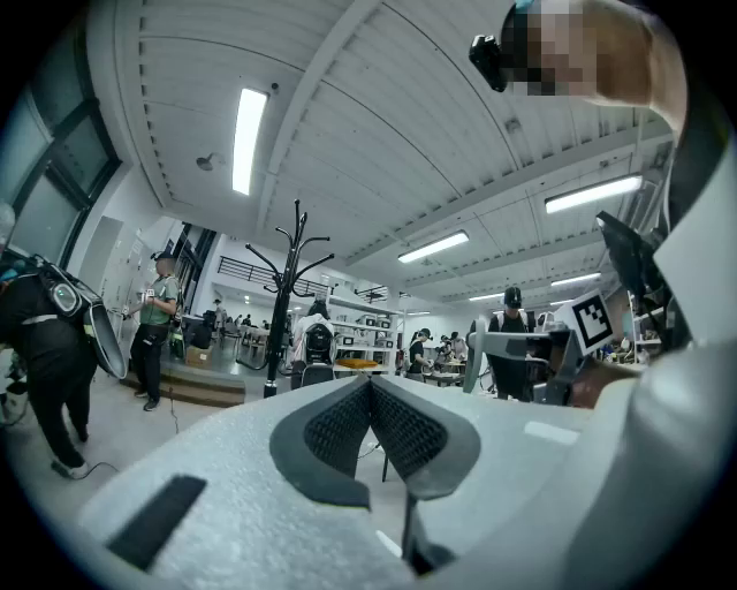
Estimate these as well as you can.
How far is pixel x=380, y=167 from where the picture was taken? 162.5 centimetres, roughly.
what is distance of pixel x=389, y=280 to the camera I'd estimate 442.5 centimetres.
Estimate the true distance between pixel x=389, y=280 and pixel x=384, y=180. Estimated: 284.4 centimetres.
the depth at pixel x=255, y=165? Roughly 150.0 centimetres.
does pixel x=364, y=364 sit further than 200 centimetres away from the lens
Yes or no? Yes.
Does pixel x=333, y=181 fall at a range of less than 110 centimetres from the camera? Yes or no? No.
